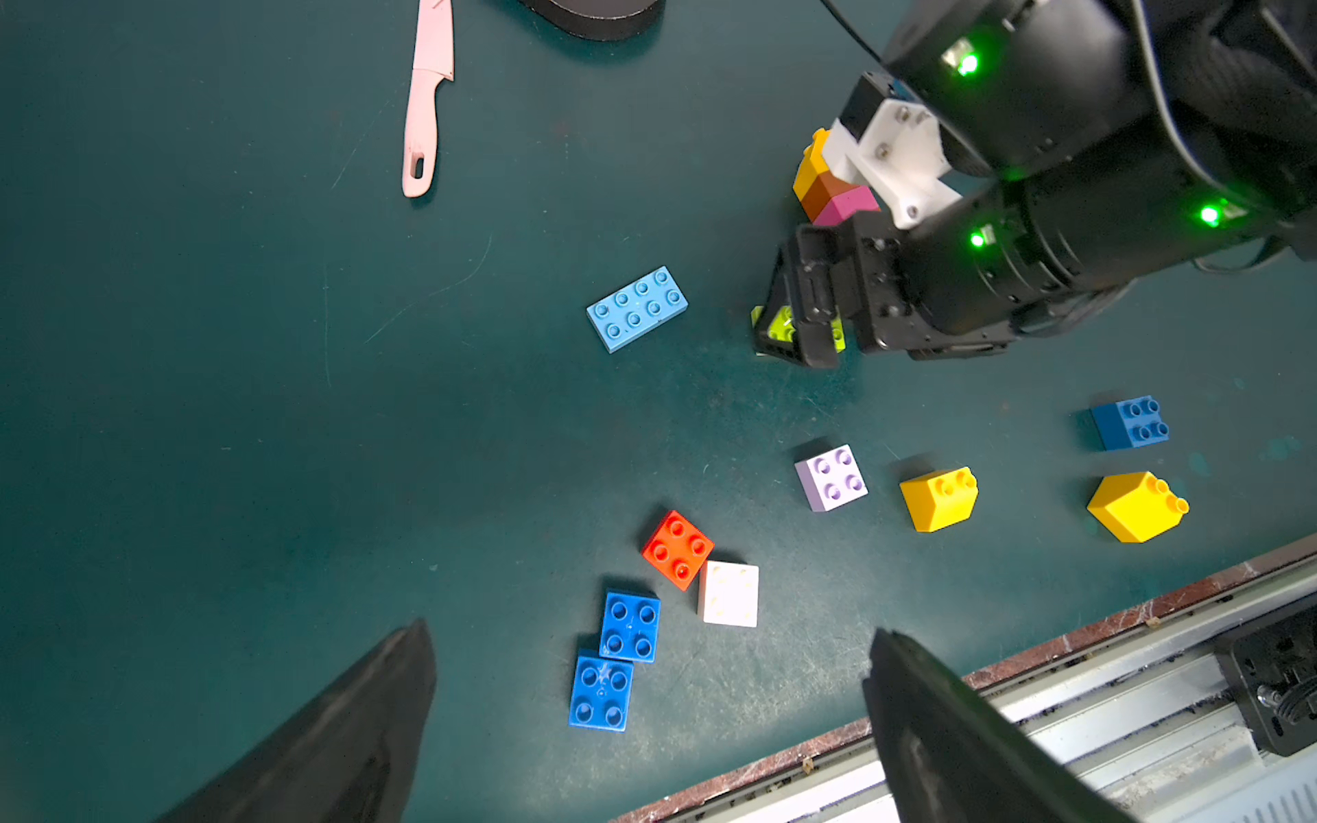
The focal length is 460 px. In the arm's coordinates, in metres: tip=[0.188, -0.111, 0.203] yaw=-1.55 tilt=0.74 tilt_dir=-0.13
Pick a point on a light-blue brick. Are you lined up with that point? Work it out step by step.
Light-blue brick: at (647, 304)
Going straight down, the gripper lands at: (610, 577)
Gap right in the picture ≈ 0.021 m
Gap up in the picture ≈ 0.165 m
Picture right, in the arm's axes = (cos(yaw), sin(yaw)) = (cos(-1.55), sin(-1.55)) = (0.021, -1.000)
Picture up, in the arm's axes = (-sin(yaw), cos(yaw)) = (1.000, 0.021)
Move = gap right · picture right + gap up · picture up = 0.021 · (0.021, -1.000) + 0.165 · (1.000, 0.021) = (0.165, -0.018) m
New position = tip + move = (0.188, -0.111) + (0.165, -0.018) = (0.353, -0.129) m
Length of the move = √(0.165² + (-0.018)²) = 0.166 m
Lined up (within 0.02 m)? 0.166 ≥ 0.02, so no
